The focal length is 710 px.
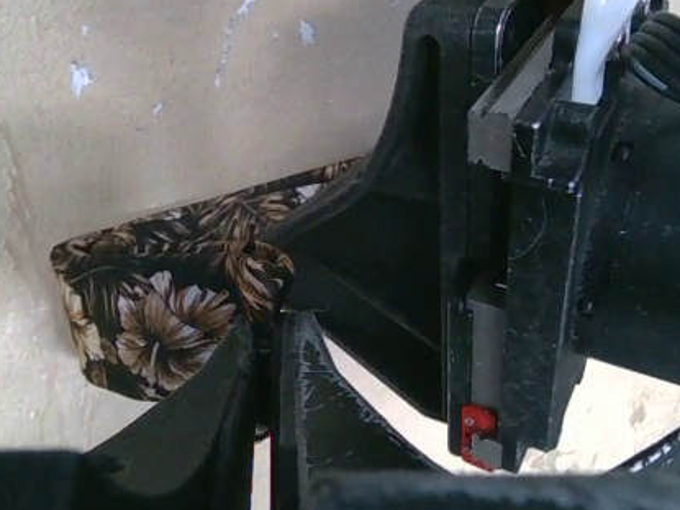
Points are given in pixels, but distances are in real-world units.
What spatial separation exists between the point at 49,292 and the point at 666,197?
15.3 centimetres

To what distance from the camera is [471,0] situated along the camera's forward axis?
0.115 meters

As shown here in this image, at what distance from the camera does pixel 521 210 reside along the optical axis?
111 millimetres

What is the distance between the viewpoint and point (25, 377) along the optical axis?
0.192m

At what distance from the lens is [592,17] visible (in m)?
0.101

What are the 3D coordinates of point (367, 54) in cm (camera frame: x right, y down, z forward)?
(0.9, -6.6, 22.9)

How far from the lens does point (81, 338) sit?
0.191 m

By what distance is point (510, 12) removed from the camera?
110mm

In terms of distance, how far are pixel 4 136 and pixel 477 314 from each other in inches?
4.93

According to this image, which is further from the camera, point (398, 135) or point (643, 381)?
point (643, 381)

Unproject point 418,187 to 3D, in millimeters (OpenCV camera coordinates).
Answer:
(16, -14, 143)

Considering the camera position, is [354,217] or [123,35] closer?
[354,217]

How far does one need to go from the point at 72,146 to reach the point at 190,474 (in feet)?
0.450

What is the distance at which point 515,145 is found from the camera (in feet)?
0.325

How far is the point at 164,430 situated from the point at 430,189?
0.250 ft

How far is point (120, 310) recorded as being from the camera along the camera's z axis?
18.2 centimetres

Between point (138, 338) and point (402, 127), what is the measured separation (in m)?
0.093

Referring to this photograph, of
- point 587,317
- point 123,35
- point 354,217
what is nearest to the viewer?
point 587,317

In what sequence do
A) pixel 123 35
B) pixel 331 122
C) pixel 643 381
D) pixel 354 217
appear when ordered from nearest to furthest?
pixel 354 217 < pixel 123 35 < pixel 331 122 < pixel 643 381

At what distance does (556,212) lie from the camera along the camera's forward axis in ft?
0.354

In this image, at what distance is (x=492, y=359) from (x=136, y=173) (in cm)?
11.2

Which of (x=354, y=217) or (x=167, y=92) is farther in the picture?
(x=167, y=92)

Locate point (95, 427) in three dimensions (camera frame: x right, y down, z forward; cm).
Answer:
(-7.2, 5.0, 20.7)
